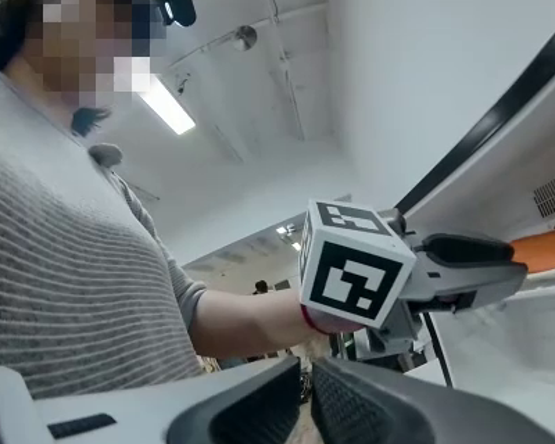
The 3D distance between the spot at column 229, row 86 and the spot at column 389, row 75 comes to 1.55m.
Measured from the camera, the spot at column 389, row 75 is 1.21m away.
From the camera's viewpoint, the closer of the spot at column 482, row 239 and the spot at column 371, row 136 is the spot at column 482, row 239.
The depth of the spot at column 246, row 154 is 3.04m.
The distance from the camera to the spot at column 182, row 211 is 3.18m.
